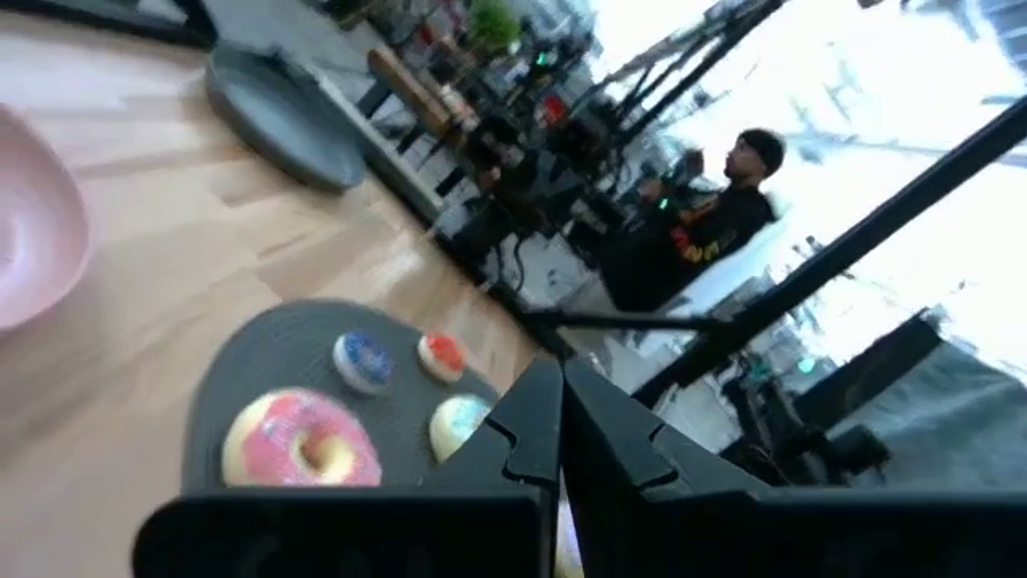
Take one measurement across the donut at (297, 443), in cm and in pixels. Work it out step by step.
Physical size ~ 7.4 cm
Edge pixels: (227, 437), (368, 437)
Apparent size = 368 - 227 = 141 px
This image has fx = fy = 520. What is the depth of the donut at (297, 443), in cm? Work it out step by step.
Depth = focal length * physical size / apparent size = 520 * 7.4 / 141 = 27.3 cm
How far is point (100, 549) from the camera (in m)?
0.195
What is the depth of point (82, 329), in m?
0.247
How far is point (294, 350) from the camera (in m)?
0.356
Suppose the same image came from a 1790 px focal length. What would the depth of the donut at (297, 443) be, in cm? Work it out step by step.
Depth = focal length * physical size / apparent size = 1790 * 7.4 / 141 = 93.9 cm
